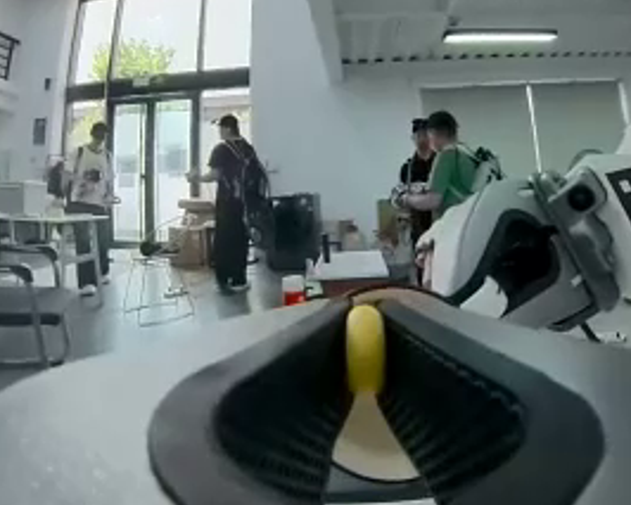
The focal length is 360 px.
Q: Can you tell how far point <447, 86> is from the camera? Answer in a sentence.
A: That's 14.4 ft.
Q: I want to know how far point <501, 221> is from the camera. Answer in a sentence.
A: Point <501, 221> sits about 0.7 ft away.
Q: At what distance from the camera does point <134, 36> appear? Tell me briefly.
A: 15.0 ft or so.
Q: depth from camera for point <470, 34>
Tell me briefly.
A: Depth: 8.8 ft.
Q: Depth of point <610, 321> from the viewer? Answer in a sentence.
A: The depth is 7.7 ft.
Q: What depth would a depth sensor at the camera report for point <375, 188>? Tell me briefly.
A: About 15.4 ft from the camera.
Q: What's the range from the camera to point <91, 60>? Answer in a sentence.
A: Its depth is about 15.4 ft.
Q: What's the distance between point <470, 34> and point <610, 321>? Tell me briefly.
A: Approximately 9.0 ft.
